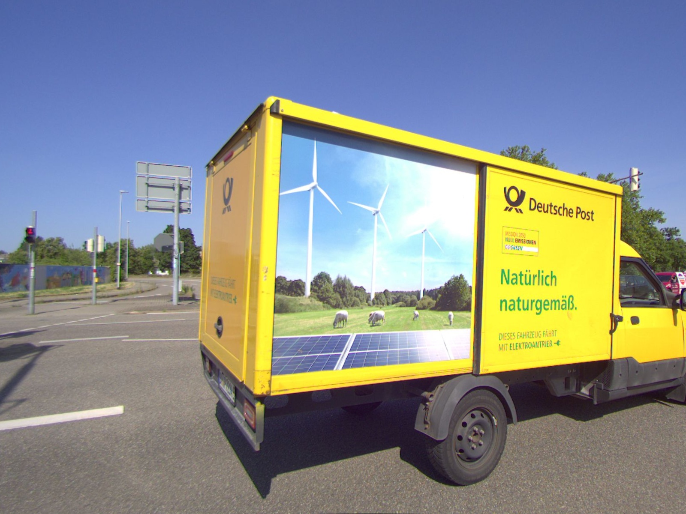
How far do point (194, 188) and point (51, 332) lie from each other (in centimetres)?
944

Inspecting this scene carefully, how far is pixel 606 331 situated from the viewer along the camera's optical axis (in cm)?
366

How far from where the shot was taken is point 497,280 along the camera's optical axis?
292 cm

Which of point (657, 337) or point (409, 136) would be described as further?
point (657, 337)

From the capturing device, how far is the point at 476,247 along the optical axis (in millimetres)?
2833

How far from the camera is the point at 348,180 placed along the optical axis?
2431 mm

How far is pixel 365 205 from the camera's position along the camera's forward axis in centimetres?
249

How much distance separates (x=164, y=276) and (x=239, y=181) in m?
0.57

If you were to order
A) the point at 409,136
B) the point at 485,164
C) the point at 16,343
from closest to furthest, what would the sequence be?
the point at 409,136 → the point at 485,164 → the point at 16,343

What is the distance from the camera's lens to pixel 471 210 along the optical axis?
9.21ft

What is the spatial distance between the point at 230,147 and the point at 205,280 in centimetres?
64

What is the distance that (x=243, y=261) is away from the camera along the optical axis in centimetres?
218

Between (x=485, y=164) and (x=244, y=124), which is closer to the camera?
(x=244, y=124)

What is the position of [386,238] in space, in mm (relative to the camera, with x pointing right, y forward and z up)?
(267, 2554, 106)

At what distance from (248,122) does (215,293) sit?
0.85m

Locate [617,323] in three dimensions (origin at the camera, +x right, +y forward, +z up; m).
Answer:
(2.55, 3.74, -0.60)

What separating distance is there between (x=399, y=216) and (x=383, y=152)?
0.39 meters

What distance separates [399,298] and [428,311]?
8.7 inches

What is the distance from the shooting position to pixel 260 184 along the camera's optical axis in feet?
7.27

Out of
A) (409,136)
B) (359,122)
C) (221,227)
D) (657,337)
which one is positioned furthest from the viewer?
(657,337)

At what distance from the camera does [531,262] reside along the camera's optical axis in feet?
10.2

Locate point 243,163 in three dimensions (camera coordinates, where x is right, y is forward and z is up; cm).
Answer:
(-50, 218, 46)

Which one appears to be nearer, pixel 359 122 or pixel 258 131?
pixel 258 131
